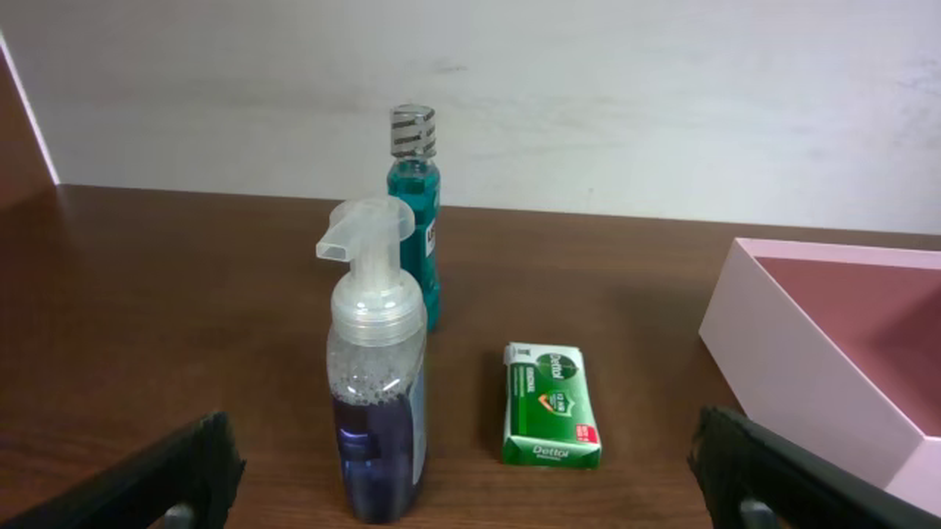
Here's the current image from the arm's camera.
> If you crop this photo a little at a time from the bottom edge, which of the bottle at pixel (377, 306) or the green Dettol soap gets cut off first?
the green Dettol soap
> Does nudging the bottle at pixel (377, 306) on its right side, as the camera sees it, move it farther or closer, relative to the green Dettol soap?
farther
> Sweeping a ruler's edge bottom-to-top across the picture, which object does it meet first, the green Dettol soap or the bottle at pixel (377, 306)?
the green Dettol soap
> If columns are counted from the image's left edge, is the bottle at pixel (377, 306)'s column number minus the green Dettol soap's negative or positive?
negative
